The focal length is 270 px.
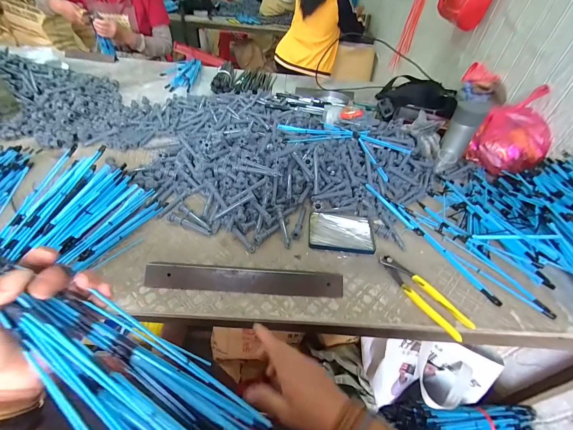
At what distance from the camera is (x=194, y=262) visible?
474 mm

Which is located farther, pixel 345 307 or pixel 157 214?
pixel 157 214

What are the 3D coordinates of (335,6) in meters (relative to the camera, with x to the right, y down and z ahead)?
(0.295, -1.267, 1.637)

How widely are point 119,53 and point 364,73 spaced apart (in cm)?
162.5

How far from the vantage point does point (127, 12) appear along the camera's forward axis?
1.31 m

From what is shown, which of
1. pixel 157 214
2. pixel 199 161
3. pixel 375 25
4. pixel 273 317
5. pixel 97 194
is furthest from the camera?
pixel 375 25

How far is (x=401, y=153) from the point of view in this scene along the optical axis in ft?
2.32

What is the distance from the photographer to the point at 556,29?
69.3 cm

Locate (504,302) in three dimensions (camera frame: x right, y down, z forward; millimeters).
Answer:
(363, 146, 450)

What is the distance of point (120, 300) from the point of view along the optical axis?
407mm

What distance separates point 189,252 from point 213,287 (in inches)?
3.58

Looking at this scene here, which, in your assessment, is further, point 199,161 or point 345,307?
point 199,161

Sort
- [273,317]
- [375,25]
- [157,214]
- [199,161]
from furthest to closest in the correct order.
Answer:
[375,25] → [199,161] → [157,214] → [273,317]

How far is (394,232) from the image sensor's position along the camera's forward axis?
0.56 m

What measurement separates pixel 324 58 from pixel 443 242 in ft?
5.73

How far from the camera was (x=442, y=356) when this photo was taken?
670 millimetres

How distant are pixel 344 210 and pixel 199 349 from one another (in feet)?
2.91

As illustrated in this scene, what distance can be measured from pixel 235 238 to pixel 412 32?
1.64 metres

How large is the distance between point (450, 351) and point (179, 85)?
4.090ft

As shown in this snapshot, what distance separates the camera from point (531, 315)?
43.7 centimetres

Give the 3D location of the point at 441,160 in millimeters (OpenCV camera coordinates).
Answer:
(432, -150, 750)

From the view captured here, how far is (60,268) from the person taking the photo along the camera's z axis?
24.4 cm

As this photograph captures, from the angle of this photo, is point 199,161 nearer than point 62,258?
No
